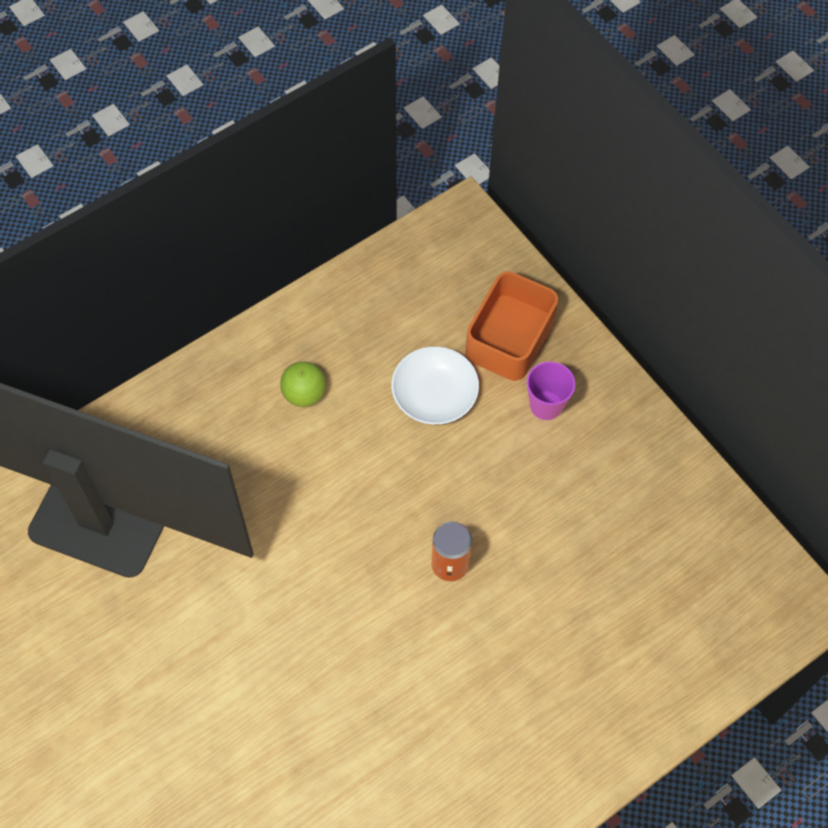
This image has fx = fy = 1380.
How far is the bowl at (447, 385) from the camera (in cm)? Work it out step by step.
Actual span ≈ 15.7 cm
Edge pixels: (392, 385), (478, 385)
Span in pixels = 478 − 392 = 86 px
Depth = focal length × actual span ÷ span in pixels = 1380 × 15.7 ÷ 86 = 251.9 cm
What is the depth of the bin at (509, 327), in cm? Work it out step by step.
Actual span ≈ 18.6 cm
Edge pixels: (487, 369), (534, 282)
Span in pixels = √((534 − 487)² + (369 − 282)²) = 99 px
Depth = focal length × actual span ÷ span in pixels = 1380 × 18.6 ÷ 99 = 259.3 cm
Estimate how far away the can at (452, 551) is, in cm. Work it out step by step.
Actual span ≈ 6.4 cm
Edge pixels: (431, 551), (470, 551)
Span in pixels = 470 − 431 = 39 px
Depth = focal length × actual span ÷ span in pixels = 1380 × 6.4 ÷ 39 = 226.5 cm
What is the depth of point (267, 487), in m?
2.458
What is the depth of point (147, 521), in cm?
241.7
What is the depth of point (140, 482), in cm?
216.3
